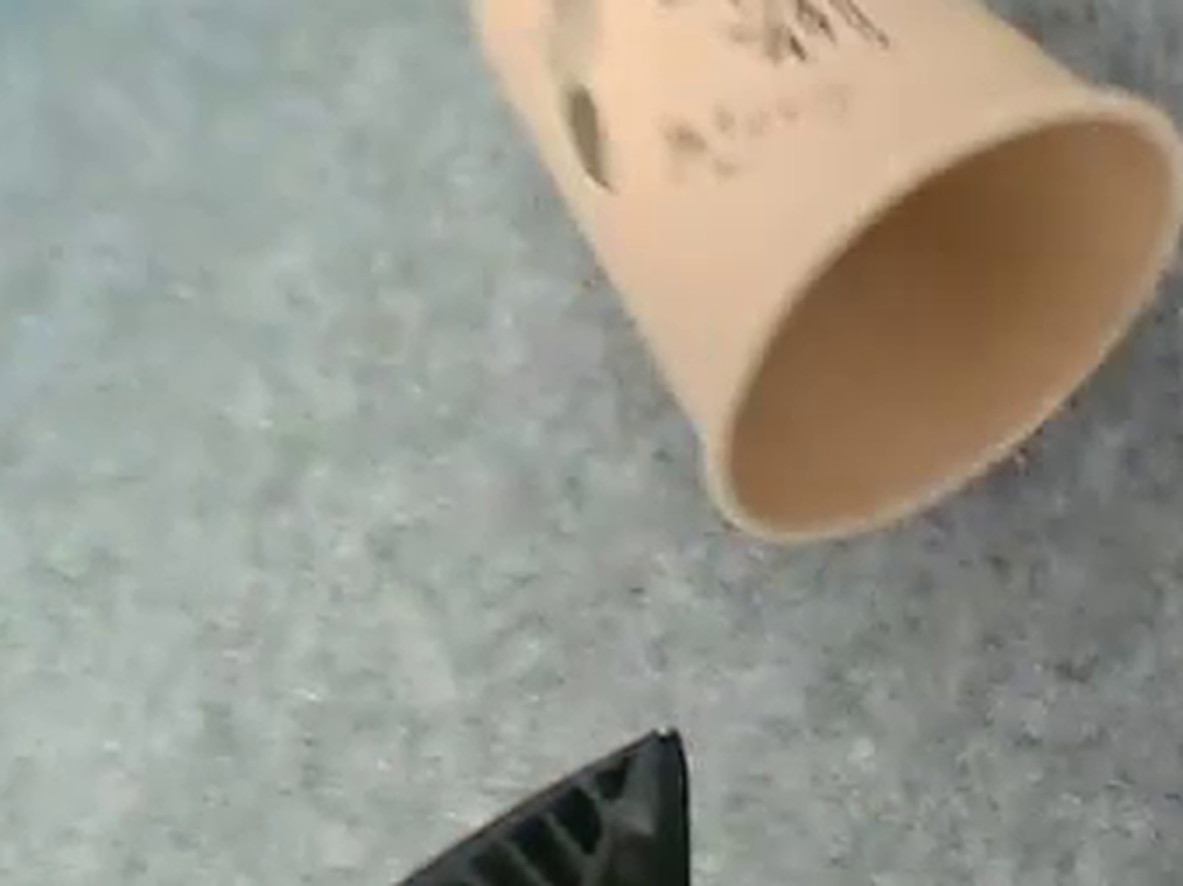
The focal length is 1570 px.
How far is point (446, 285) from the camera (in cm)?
28.4
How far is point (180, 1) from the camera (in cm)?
31.4
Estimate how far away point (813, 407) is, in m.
0.238
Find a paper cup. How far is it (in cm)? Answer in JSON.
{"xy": [834, 148], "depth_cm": 18.0}
